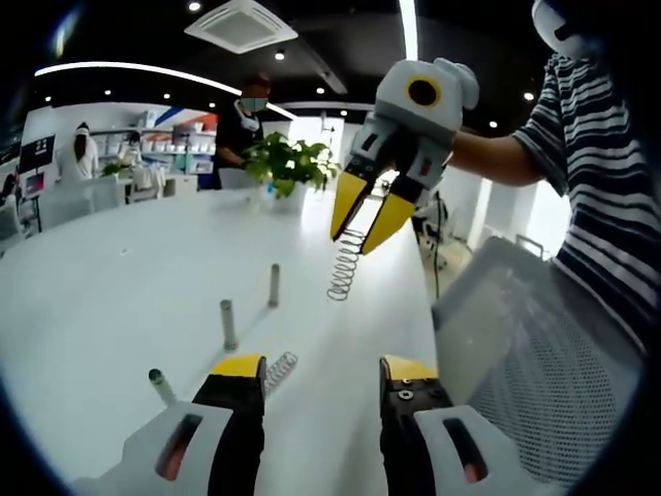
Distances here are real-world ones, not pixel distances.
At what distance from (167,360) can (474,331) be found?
14.67 inches

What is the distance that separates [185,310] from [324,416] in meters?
0.209

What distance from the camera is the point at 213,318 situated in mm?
234

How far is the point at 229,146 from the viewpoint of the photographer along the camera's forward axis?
1.155 metres

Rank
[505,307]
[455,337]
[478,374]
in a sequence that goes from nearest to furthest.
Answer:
[478,374] < [505,307] < [455,337]

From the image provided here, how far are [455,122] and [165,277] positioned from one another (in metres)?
0.425

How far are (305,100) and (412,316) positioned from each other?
5412 millimetres

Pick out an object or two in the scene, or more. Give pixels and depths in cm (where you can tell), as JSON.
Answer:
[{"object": "grey mesh chair", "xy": [547, 351]}, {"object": "potted plant", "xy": [290, 161], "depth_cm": 78.4}]

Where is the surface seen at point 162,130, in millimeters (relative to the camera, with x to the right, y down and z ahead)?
(-3520, -2699, 3098)

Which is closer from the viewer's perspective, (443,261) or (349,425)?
(349,425)

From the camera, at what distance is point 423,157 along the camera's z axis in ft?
0.507

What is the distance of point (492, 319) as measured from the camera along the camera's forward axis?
0.221 metres

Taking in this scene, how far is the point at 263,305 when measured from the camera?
281mm

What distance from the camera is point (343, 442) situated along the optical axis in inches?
4.90

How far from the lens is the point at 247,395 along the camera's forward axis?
6.9cm

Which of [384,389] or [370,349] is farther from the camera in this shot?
[370,349]

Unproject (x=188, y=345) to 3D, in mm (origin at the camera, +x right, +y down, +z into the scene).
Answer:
(-147, 95, 184)

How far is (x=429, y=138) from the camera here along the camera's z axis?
0.160 metres
